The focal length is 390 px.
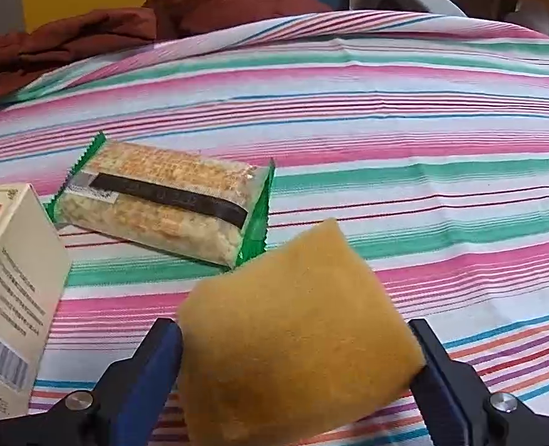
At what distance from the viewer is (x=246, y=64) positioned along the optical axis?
277 mm

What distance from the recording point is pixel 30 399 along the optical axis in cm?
11.9

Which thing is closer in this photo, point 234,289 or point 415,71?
point 234,289

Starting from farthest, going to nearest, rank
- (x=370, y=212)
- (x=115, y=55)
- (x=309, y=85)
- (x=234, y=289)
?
(x=115, y=55) → (x=309, y=85) → (x=370, y=212) → (x=234, y=289)

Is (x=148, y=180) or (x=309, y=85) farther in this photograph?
(x=309, y=85)

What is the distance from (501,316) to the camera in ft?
0.457

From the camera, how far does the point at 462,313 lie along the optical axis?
0.142 metres

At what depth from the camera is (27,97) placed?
26.4cm

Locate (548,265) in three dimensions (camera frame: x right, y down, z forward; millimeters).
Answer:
(136, 22, 155)

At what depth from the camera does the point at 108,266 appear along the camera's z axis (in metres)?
0.162

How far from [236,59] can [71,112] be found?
0.134 metres

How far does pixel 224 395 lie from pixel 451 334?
0.092 m

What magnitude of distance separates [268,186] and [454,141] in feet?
0.412

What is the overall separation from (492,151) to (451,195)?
5.8 cm

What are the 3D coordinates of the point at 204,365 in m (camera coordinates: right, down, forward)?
(-0.021, 0.042, 0.106)

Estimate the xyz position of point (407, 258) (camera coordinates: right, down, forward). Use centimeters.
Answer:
(5.9, 1.6, 16.3)

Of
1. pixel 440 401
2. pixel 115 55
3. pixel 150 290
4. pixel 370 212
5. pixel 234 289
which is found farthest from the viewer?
pixel 115 55

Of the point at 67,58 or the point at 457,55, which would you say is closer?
the point at 67,58

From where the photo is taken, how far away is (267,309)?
0.362ft

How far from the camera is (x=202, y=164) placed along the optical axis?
178 mm

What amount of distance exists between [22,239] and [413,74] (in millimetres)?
279

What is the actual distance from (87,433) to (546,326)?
0.569 ft

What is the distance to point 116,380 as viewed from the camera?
0.274 ft
